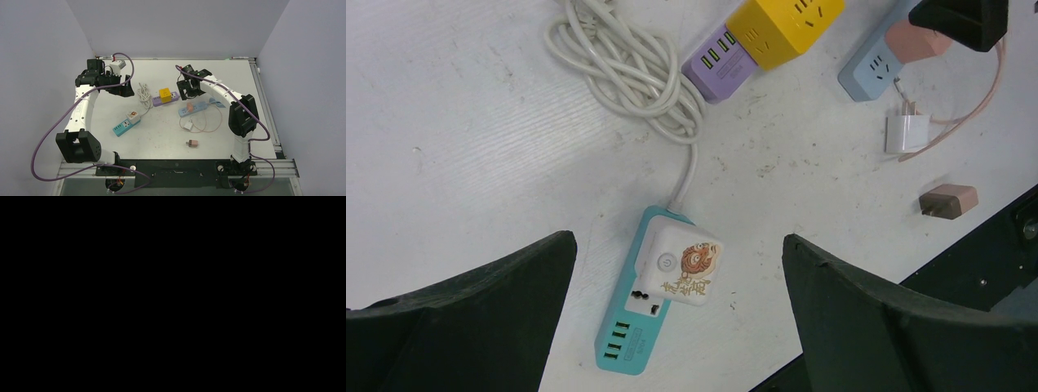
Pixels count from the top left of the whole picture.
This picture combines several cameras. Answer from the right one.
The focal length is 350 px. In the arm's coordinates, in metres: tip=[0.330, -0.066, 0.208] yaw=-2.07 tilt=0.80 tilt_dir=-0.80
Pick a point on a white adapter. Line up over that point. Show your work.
White adapter: at (681, 270)
Where the gripper would land: (626, 192)
Offset right in the picture ~ 0.030 m
Offset up in the picture ~ -0.052 m
Picture right, in the arm's axes = (cos(yaw), sin(yaw)) = (cos(-2.07), sin(-2.07)) = (-0.479, -0.878)
Picture up, in the arm's axes = (-sin(yaw), cos(yaw)) = (0.878, -0.479)
Move = offset right * picture right + offset up * picture up = 0.030 * (-0.479, -0.878) + (-0.052) * (0.878, -0.479) = (-0.060, -0.001) m
Goal = tip + move = (0.330, -0.066) + (-0.060, -0.001) = (0.270, -0.067) m
Distance to move = sqrt((-0.060)**2 + (-0.001)**2) = 0.060 m
Lined up already (within 0.02 m)? 0.060 >= 0.02, so no
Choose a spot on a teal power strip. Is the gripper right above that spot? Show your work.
Teal power strip: at (624, 348)
Where the gripper would land: (626, 192)
Offset right in the picture ~ -0.008 m
Offset up in the picture ~ -0.143 m
Picture right, in the arm's axes = (cos(yaw), sin(yaw)) = (cos(-2.07), sin(-2.07)) = (-0.479, -0.878)
Picture up, in the arm's axes = (-sin(yaw), cos(yaw)) = (0.878, -0.479)
Move = offset right * picture right + offset up * picture up = -0.008 * (-0.479, -0.878) + (-0.143) * (0.878, -0.479) = (-0.122, 0.076) m
Goal = tip + move = (0.330, -0.066) + (-0.122, 0.076) = (0.208, 0.010) m
Distance to move = sqrt((-0.122)**2 + 0.076**2) = 0.144 m
Lined up (within 0.02 m)? 0.144 >= 0.02, so no
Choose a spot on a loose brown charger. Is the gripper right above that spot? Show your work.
Loose brown charger: at (949, 202)
Where the gripper would land: (626, 192)
Offset right in the picture ~ 0.372 m
Offset up in the picture ~ -0.018 m
Picture right, in the arm's axes = (cos(yaw), sin(yaw)) = (cos(-2.07), sin(-2.07)) = (-0.479, -0.878)
Picture up, in the arm's axes = (-sin(yaw), cos(yaw)) = (0.878, -0.479)
Move = offset right * picture right + offset up * picture up = 0.372 * (-0.479, -0.878) + (-0.018) * (0.878, -0.479) = (-0.194, -0.318) m
Goal = tip + move = (0.330, -0.066) + (-0.194, -0.318) = (0.136, -0.384) m
Distance to move = sqrt((-0.194)**2 + (-0.318)**2) = 0.373 m
Lined up (within 0.02 m)? 0.373 >= 0.02, so no
